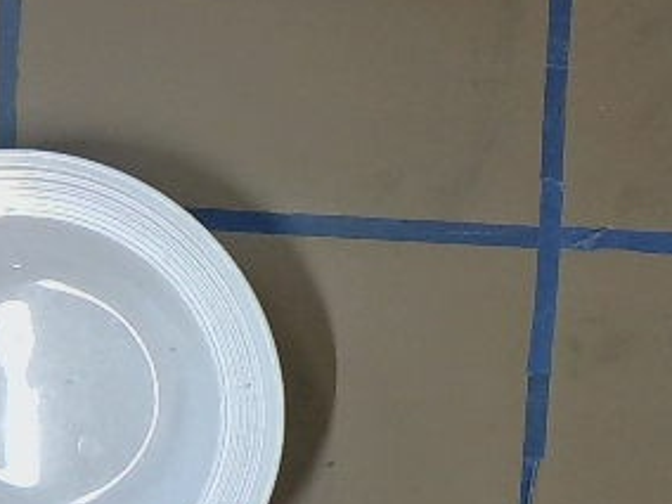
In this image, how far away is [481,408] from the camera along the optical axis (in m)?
0.50

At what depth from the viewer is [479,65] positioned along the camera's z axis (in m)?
0.48

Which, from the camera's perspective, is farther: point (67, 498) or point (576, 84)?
point (67, 498)

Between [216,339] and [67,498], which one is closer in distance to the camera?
[216,339]

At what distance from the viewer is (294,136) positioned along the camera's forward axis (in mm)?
500

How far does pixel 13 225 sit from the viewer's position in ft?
1.63

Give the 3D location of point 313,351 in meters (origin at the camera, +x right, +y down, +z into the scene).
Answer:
(-0.010, 0.045, 0.509)

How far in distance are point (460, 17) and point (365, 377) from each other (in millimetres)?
169

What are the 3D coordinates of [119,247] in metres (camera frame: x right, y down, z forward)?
(-0.092, -0.002, 0.492)

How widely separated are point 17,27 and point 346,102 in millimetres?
149

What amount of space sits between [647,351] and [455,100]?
144 mm

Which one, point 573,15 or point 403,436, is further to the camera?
point 403,436

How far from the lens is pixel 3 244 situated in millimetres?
504

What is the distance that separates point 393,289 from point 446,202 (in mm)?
46

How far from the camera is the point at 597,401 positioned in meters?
0.49

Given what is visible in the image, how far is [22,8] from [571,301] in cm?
27.8

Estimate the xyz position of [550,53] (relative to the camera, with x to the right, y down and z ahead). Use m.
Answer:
(0.095, -0.089, 0.479)

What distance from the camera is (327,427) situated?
0.51 metres

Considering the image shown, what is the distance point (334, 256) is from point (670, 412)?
0.17 meters

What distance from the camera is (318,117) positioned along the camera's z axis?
497 mm

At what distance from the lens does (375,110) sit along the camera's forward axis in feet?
1.62
